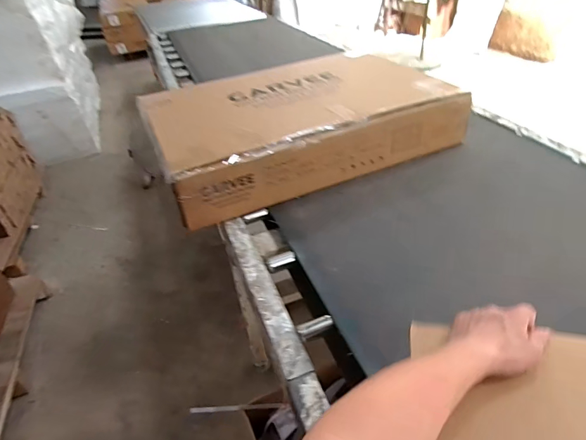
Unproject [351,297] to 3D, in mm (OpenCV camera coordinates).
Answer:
(116, 154, 763)

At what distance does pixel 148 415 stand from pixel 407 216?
117.4 cm

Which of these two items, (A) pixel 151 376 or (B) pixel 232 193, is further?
(A) pixel 151 376

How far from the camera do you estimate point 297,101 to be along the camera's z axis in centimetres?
114.0

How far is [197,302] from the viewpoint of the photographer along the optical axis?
182.2 cm

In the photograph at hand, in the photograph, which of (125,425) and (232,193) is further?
(125,425)

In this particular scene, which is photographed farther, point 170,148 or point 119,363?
point 119,363

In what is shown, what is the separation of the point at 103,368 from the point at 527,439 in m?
1.580

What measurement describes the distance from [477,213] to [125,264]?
1736mm

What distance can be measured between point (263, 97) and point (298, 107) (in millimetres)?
130

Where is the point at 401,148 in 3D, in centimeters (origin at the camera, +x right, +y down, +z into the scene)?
(31.2, -20.7, 110.7)

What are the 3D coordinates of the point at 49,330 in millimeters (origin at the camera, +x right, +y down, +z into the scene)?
(-1051, 476, 1656)

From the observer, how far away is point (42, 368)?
1535 mm

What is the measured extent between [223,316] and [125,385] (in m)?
0.469

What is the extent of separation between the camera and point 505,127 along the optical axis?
1270 mm

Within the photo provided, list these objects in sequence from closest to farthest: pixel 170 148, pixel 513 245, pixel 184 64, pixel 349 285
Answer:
pixel 349 285
pixel 513 245
pixel 170 148
pixel 184 64

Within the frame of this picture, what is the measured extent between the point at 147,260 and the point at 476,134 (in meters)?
1.666

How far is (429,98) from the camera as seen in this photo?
104.7cm

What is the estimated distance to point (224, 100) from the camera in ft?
3.867

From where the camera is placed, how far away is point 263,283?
0.816m

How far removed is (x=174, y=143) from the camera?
1.007 m

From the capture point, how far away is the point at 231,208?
0.973 m

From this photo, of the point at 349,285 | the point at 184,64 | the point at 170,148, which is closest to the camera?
the point at 349,285
